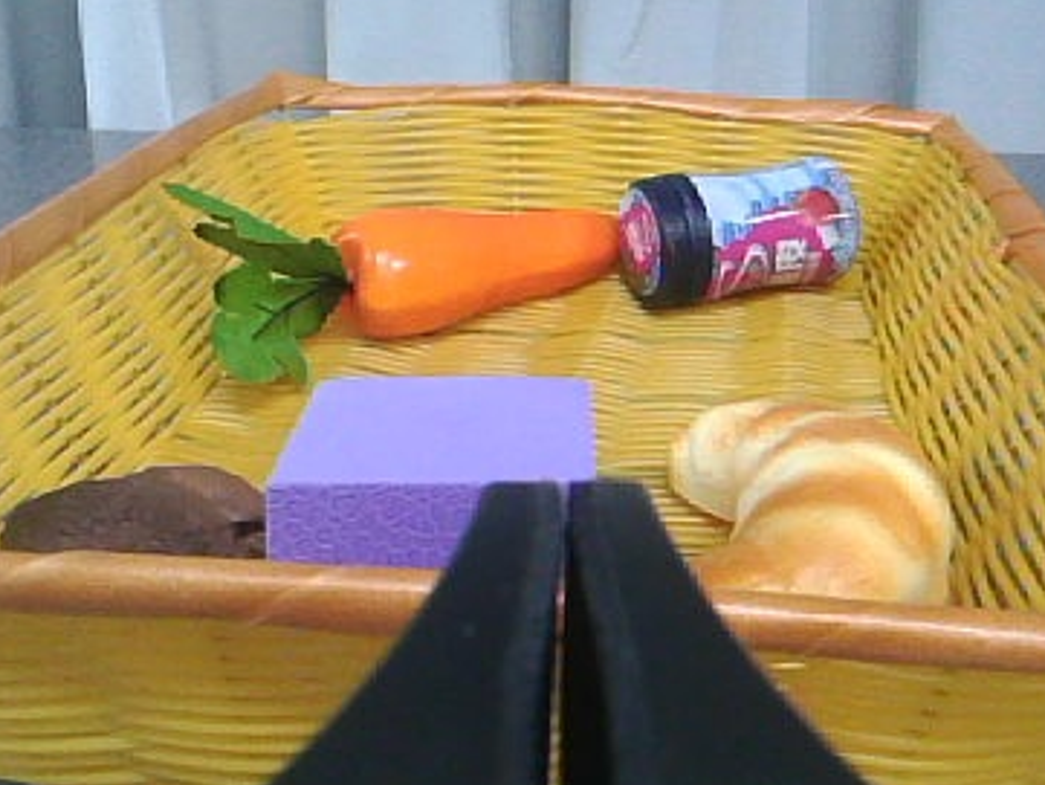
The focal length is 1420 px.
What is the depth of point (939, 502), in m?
0.324
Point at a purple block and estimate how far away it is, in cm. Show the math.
Location: (435, 473)
Edge pixels: (276, 472), (594, 472)
Size in pixels = 594 - 276 = 318 px
Real size ≈ 5.9 cm
Depth = focal length * real size / size in pixels = 1420 * 5.9 / 318 = 26.3 cm
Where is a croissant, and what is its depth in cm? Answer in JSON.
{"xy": [820, 493], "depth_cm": 31.2}
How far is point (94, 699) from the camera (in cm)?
23.9
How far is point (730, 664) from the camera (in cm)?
8.5
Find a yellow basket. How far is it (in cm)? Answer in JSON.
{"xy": [1037, 630], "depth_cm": 21.3}
